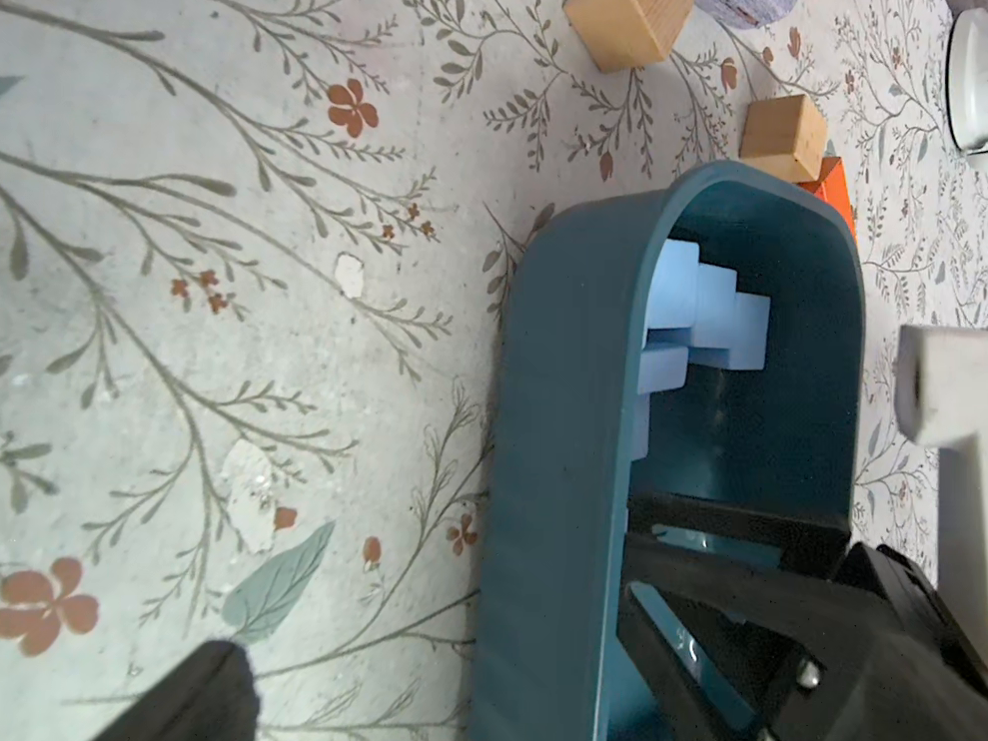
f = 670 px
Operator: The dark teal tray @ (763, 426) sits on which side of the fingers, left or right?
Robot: right
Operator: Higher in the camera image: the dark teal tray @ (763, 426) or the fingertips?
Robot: the dark teal tray @ (763, 426)
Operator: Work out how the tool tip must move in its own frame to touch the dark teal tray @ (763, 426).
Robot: right by 83mm; down by 92mm; forward by 174mm
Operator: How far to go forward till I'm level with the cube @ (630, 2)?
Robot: 177mm
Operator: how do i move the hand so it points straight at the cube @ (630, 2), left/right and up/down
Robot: right by 19mm; up by 69mm
